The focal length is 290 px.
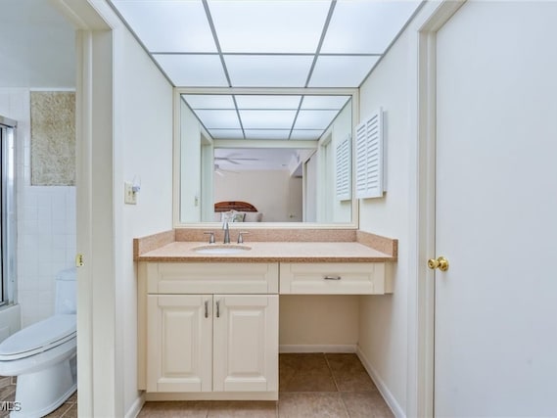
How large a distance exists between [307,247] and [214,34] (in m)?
1.38

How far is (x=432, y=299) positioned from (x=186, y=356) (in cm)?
129

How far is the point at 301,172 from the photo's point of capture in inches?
88.8

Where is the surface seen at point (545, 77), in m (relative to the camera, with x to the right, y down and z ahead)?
(0.74, -0.36, 0.82)

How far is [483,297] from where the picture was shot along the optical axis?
105cm

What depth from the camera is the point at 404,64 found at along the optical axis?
147cm

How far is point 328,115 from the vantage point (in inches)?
89.8

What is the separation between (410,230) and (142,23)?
5.36ft

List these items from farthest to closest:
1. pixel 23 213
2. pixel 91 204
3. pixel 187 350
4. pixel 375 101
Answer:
pixel 23 213
pixel 375 101
pixel 187 350
pixel 91 204

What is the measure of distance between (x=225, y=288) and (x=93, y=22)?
1.39 metres

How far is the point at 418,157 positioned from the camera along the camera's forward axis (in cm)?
134

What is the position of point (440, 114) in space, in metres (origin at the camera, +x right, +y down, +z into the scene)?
(0.71, -0.42, 1.29)

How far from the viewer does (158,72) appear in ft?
5.91

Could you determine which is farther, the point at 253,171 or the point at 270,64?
the point at 253,171

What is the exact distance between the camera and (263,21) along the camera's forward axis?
1.36 meters

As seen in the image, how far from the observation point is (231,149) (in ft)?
7.53

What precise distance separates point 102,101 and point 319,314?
1.97 m

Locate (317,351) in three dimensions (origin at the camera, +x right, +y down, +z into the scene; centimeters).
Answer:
(30, 111, 223)

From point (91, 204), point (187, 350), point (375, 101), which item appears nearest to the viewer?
point (91, 204)

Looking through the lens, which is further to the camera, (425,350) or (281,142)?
(281,142)

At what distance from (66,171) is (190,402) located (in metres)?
1.93

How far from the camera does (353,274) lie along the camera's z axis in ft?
5.26

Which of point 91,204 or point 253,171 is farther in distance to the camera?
point 253,171
